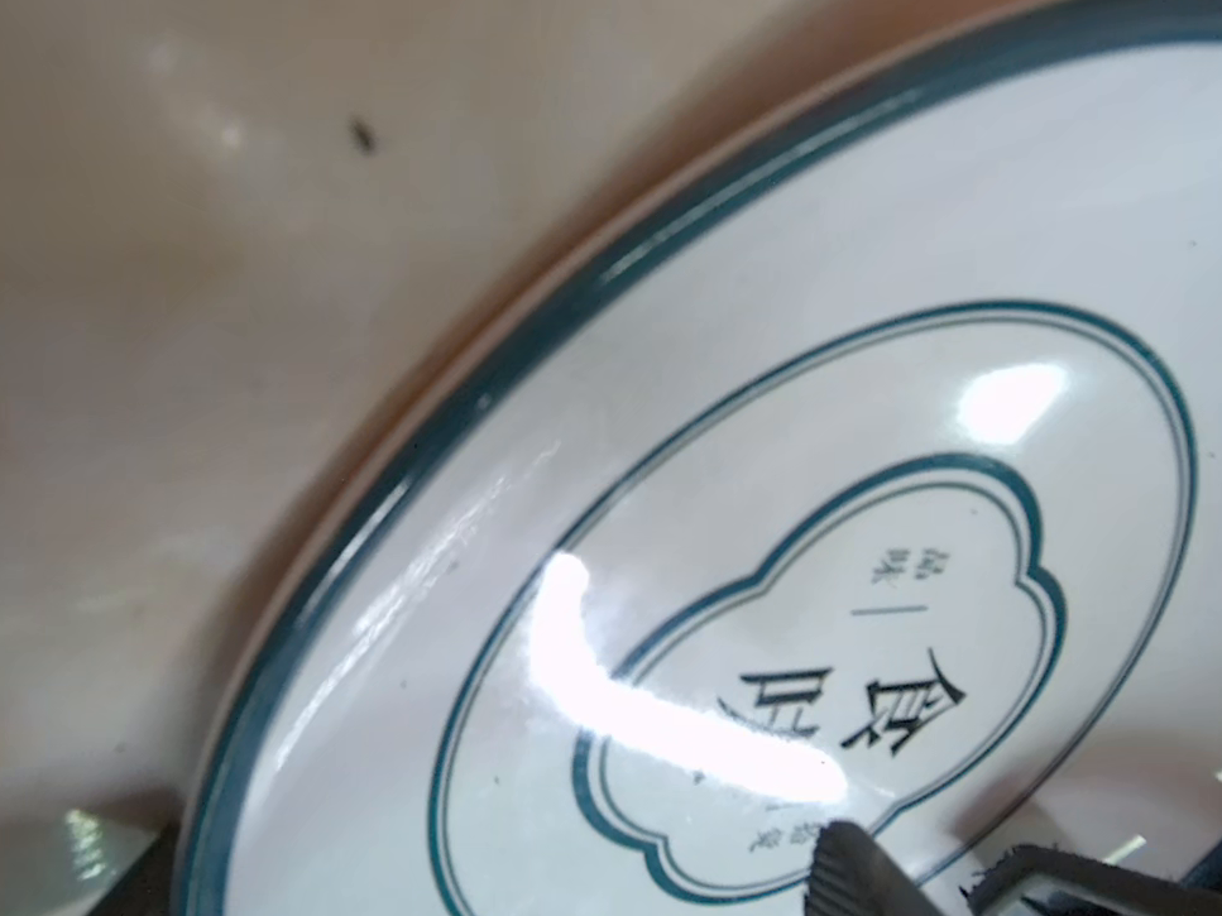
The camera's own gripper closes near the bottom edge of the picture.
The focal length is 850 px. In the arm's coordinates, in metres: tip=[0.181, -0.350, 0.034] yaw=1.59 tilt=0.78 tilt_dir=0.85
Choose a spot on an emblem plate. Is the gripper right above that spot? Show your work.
Emblem plate: pixel (867, 476)
Spot straight below the gripper: (489, 841)
Offset right in the picture ≈ 0.051 m
Offset up in the picture ≈ 0.025 m
Picture right, in the arm's axes = (cos(yaw), sin(yaw)) = (cos(1.59), sin(1.59)) = (-0.019, 1.000)
Picture up, in the arm's axes = (-sin(yaw), cos(yaw)) = (-1.000, -0.019)
Move = offset right * picture right + offset up * picture up = 0.051 * (-0.019, 1.000) + 0.025 * (-1.000, -0.019) = (-0.026, 0.051) m
Target = tip + move = (0.181, -0.350) + (-0.026, 0.051) = (0.155, -0.299) m
Distance to move = sqrt((-0.026)^2 + 0.051^2) = 0.057 m
Lined up (within 0.02 m)? 0.057 >= 0.02, so no
